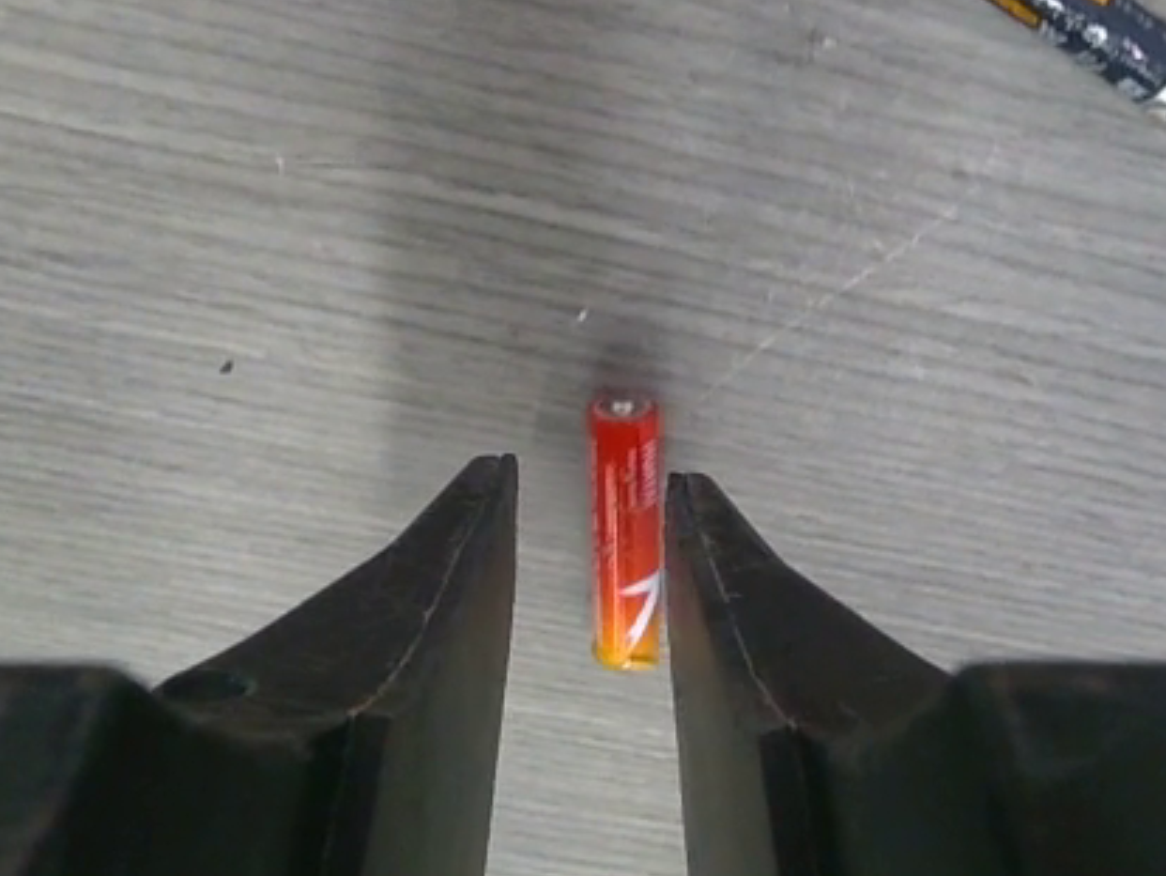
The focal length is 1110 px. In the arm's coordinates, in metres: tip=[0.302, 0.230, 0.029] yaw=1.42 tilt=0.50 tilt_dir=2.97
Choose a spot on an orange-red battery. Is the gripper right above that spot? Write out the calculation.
Orange-red battery: pixel (623, 423)
Spot straight below the gripper: (586, 455)
Offset right in the picture ≈ 0.004 m
Offset up in the picture ≈ 0.006 m
Picture right, in the arm's axes = (cos(yaw), sin(yaw)) = (cos(1.42), sin(1.42)) = (0.150, 0.989)
Picture up, in the arm's axes = (-sin(yaw), cos(yaw)) = (-0.989, 0.150)
Move = offset right * picture right + offset up * picture up = 0.004 * (0.150, 0.989) + 0.006 * (-0.989, 0.150) = (-0.005, 0.005) m
Target = tip + move = (0.302, 0.230) + (-0.005, 0.005) = (0.297, 0.235) m
Distance to move = sqrt((-0.005)^2 + 0.005^2) = 0.007 m
Lined up (within 0.02 m)? 0.007 < 0.02, so yes
